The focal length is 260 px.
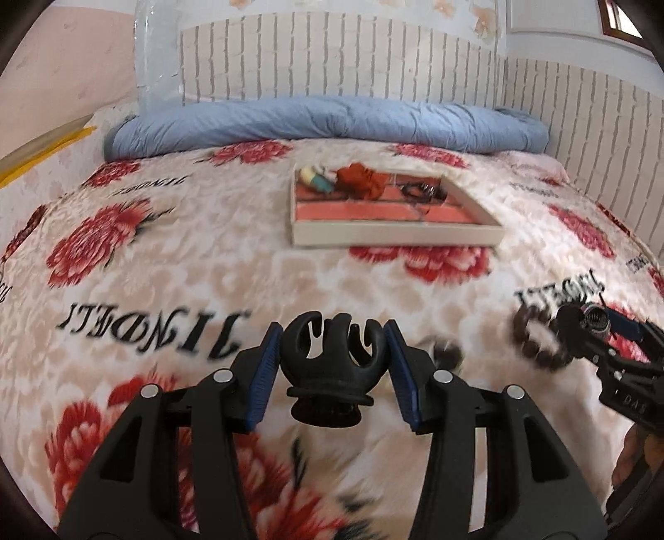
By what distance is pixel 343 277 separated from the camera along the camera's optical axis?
0.28 m

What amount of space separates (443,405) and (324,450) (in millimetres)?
121

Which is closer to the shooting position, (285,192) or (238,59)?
(285,192)

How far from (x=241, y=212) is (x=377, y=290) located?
0.25 m

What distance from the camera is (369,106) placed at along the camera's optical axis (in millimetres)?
839

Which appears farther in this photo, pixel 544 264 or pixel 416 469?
pixel 544 264

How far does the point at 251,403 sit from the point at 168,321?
7.99 inches

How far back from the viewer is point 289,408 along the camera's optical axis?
0.16 meters

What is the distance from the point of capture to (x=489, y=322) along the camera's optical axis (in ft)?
0.77

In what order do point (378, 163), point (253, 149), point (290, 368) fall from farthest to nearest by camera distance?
point (253, 149) > point (378, 163) > point (290, 368)

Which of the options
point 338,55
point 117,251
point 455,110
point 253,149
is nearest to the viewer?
point 117,251

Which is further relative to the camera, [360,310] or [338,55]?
[338,55]

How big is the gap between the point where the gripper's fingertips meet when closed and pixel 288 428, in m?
0.09

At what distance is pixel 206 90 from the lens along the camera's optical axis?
3.149 ft

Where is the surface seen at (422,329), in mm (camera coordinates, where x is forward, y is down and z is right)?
(230, 62, 86)

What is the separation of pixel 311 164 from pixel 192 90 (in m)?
0.98

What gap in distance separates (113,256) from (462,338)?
469mm

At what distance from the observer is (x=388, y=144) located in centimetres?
82.7

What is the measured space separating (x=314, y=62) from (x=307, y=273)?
1206 millimetres

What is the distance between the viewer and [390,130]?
823 millimetres

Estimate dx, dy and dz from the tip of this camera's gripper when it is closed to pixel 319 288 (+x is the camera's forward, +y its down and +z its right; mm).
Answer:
(138, -10, -13)

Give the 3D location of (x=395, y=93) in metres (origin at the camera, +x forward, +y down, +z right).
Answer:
(1.102, -0.896, 0.335)

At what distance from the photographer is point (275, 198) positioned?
1.400ft

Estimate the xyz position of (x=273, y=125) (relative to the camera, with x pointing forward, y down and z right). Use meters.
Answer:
(0.774, -0.476, -0.201)

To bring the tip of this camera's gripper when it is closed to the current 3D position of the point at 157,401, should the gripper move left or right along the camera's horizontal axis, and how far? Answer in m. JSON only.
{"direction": "left", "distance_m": 0.052}

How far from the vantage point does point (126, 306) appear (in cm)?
22.1

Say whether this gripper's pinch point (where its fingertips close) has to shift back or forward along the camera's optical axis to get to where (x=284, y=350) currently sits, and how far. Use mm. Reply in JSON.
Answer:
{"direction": "back", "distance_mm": 34}
